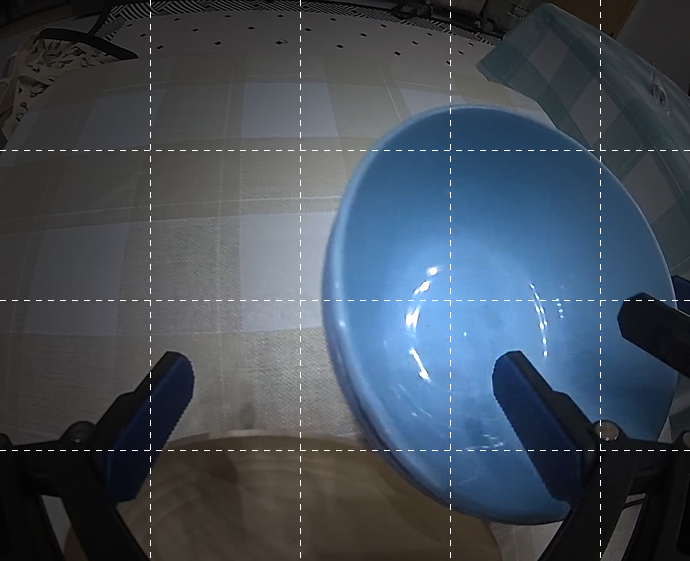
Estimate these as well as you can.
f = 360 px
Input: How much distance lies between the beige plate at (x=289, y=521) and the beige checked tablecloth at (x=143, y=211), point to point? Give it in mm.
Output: 203 millimeters.
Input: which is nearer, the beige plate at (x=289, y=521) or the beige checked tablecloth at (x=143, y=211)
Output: The beige plate.
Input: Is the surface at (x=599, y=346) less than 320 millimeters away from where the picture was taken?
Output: Yes.
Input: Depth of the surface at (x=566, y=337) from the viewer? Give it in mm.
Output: 172 millimeters.
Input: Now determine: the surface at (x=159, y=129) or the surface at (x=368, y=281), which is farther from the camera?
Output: The surface at (x=159, y=129).
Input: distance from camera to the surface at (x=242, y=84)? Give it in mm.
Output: 276 millimeters.
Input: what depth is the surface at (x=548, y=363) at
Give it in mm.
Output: 173 millimeters.
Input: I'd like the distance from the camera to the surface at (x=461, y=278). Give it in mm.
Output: 183 millimeters.
